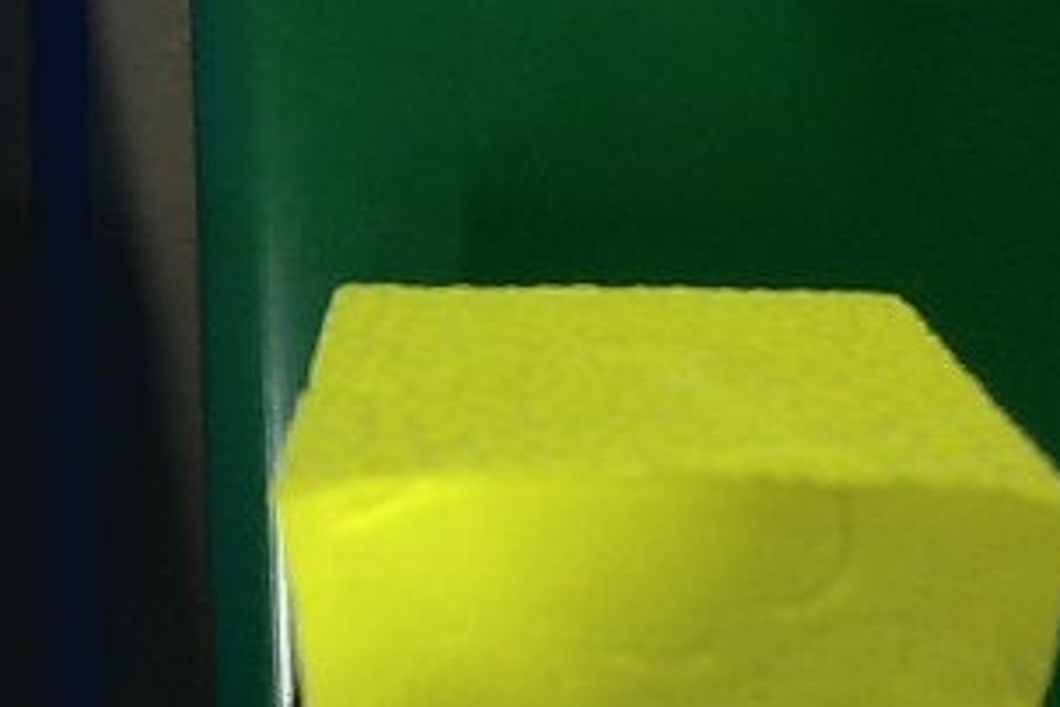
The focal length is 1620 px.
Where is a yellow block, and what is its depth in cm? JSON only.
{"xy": [680, 582], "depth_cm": 11.9}
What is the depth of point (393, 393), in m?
0.132
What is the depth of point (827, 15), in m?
0.224
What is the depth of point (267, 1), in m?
0.220
